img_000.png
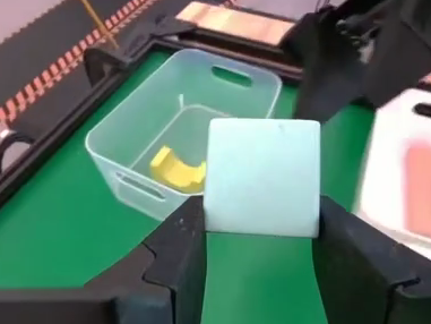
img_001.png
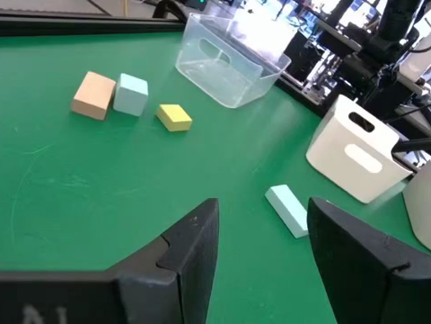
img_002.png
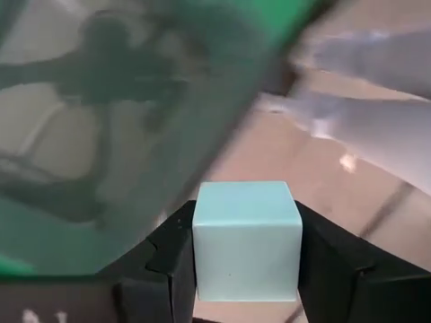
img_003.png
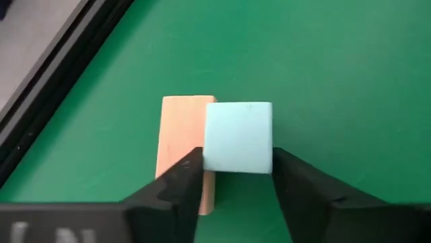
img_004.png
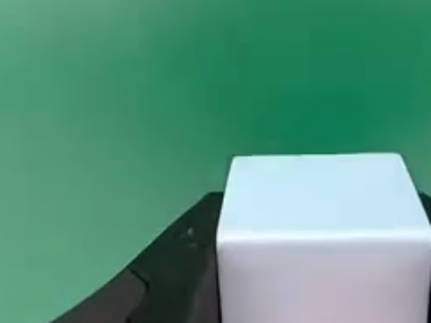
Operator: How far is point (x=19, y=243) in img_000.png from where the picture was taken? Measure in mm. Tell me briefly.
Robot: Depth: 370mm.
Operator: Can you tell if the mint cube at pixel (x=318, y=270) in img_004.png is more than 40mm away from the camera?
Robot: Yes
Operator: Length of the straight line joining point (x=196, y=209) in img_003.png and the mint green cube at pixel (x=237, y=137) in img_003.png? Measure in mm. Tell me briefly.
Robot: Roughly 34mm.
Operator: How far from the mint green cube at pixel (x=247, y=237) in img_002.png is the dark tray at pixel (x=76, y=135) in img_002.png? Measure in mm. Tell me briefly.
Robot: Just about 185mm.
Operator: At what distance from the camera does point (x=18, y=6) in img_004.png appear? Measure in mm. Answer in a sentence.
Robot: I'd say 130mm.
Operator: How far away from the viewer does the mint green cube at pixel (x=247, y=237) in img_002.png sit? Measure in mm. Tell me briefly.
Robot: About 83mm from the camera.
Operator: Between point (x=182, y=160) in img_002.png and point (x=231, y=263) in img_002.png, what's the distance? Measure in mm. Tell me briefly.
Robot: roughly 184mm
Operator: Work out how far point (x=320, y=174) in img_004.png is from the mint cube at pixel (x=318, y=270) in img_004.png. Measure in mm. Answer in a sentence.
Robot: It's about 21mm.
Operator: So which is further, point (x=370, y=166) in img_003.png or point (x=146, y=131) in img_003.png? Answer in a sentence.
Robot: The more distant is point (x=146, y=131) in img_003.png.
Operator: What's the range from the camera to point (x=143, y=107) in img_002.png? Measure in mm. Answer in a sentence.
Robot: I'd estimate 232mm.
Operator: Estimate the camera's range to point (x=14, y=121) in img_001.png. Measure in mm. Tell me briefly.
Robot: 252mm, roughly.
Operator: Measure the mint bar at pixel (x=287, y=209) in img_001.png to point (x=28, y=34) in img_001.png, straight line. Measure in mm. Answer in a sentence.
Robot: I'd say 356mm.
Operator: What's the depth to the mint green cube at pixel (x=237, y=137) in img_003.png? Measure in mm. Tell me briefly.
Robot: 94mm or so.
